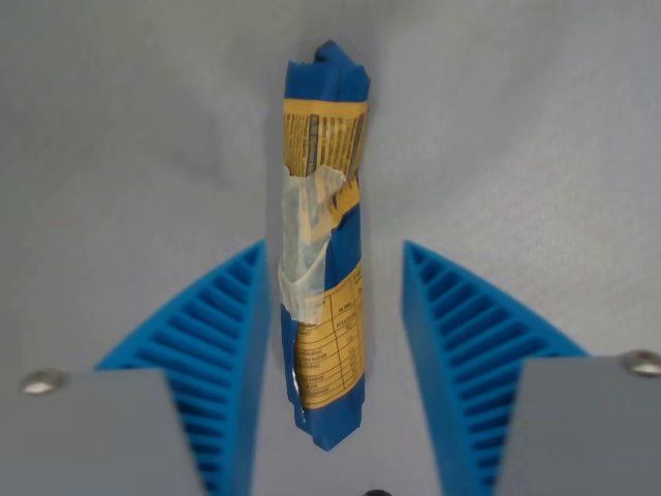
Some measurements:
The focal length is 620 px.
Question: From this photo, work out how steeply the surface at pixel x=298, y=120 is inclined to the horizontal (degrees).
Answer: 53

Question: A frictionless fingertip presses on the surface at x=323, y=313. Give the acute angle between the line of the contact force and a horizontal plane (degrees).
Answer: 55

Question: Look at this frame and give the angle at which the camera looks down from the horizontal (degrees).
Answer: 68

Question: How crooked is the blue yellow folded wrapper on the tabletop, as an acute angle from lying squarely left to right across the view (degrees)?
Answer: 89

